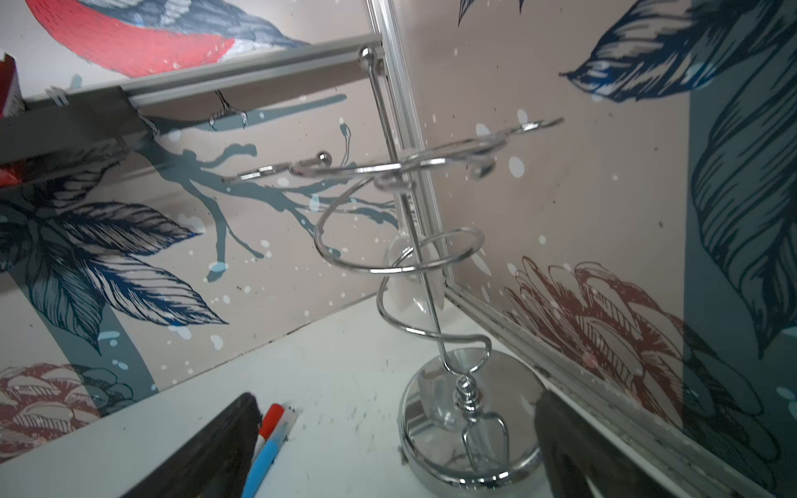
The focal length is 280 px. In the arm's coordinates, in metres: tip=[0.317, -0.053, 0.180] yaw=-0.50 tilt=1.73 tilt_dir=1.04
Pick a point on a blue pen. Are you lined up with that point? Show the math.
Blue pen: pixel (262, 456)
Going straight down, the gripper lands: below the picture
Error right in the picture ≈ -0.180 m
Error up in the picture ≈ 0.138 m
Picture right, in the arm's axes = (cos(yaw), sin(yaw)) = (cos(-0.50), sin(-0.50)) = (0.878, -0.479)
Picture up, in the arm's axes = (-sin(yaw), cos(yaw)) = (0.479, 0.878)
Move = error right × picture right + error up × picture up = -0.180 × (0.878, -0.479) + 0.138 × (0.479, 0.878) = (-0.092, 0.207) m
Goal = tip + move = (0.317, -0.053) + (-0.092, 0.207) = (0.225, 0.154) m
Length of the move = √((-0.092)² + 0.207²) = 0.227 m
Lined up (within 0.02 m)? 0.227 ≥ 0.02, so no
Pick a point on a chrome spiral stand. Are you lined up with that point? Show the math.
Chrome spiral stand: pixel (426, 267)
Going straight down, the gripper lands: below the picture
Error right in the picture ≈ 0.019 m
Error up in the picture ≈ 0.081 m
Picture right, in the arm's axes = (cos(yaw), sin(yaw)) = (cos(-0.50), sin(-0.50)) = (0.878, -0.479)
Picture up, in the arm's axes = (-sin(yaw), cos(yaw)) = (0.479, 0.878)
Move = error right × picture right + error up × picture up = 0.019 × (0.878, -0.479) + 0.081 × (0.479, 0.878) = (0.055, 0.062) m
Goal = tip + move = (0.317, -0.053) + (0.055, 0.062) = (0.372, 0.009) m
Length of the move = √(0.055² + 0.062²) = 0.083 m
Lined up (within 0.02 m)? 0.083 ≥ 0.02, so no
